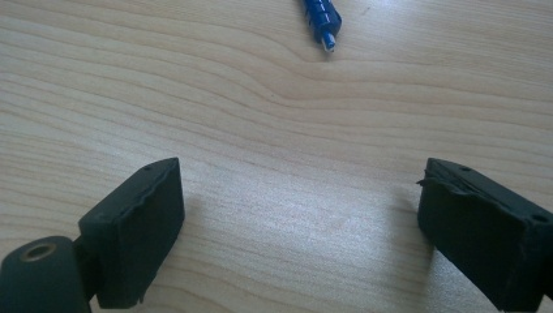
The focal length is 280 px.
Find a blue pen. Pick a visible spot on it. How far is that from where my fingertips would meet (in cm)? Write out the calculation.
Where the fingertips would meet: at (298, 172), depth ≈ 11.2 cm
Blue pen: at (321, 13), depth ≈ 14.0 cm
Forward = object depth - fingertip depth = 14.0 - 11.2 = 2.8 cm
Right of the fingertips ≈ 1.4 cm
Down from the fingertips ≈ -7.7 cm
Straight-line distance = √(forward² + right² + down²) = √(2.8² + 1.4² + (-7.7)²) = 8.3 cm
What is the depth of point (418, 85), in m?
0.131
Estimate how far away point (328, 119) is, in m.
0.123
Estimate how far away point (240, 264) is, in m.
0.095
